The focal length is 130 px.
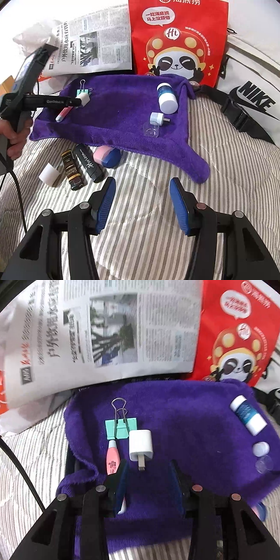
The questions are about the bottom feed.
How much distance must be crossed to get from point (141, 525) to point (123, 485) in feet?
0.224

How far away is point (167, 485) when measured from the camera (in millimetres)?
137

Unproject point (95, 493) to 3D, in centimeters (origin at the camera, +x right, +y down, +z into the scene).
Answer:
(-2.8, 4.5, 7.0)

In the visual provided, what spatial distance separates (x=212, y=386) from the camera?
21.4cm

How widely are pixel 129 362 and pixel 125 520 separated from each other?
0.195 metres

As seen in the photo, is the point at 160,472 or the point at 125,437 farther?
the point at 125,437

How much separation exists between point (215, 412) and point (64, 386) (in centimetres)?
23.3

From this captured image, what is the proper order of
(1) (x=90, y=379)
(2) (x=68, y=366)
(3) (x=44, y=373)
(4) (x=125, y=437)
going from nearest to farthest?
(3) (x=44, y=373) < (2) (x=68, y=366) < (1) (x=90, y=379) < (4) (x=125, y=437)

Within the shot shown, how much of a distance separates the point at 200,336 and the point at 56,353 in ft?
0.663

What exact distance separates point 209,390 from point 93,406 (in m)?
0.202

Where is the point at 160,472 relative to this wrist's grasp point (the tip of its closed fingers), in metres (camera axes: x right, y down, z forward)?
(0.017, 0.019, 0.020)

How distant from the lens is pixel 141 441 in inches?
5.74

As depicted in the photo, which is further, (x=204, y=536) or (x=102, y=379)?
(x=102, y=379)

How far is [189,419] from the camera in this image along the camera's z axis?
0.647ft

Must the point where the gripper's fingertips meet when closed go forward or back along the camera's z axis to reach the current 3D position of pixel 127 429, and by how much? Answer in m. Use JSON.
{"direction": "forward", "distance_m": 0.044}

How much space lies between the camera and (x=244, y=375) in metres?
0.216

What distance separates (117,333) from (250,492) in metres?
0.285

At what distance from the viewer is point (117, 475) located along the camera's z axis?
91 mm

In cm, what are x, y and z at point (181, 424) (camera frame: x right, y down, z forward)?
(6.3, 0.6, 19.2)

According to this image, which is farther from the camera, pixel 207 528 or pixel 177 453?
pixel 177 453

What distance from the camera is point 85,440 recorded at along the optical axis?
152 mm

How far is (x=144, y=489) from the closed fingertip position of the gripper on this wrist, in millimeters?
35

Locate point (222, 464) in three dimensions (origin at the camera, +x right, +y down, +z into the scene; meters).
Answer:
(0.114, 0.061, 0.149)

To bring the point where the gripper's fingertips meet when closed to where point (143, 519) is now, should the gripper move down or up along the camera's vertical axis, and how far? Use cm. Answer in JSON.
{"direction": "down", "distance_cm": 6.2}

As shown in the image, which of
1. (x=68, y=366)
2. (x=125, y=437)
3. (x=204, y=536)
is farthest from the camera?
(x=125, y=437)

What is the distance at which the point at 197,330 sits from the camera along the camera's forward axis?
15.2 cm

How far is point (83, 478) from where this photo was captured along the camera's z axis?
0.387 feet
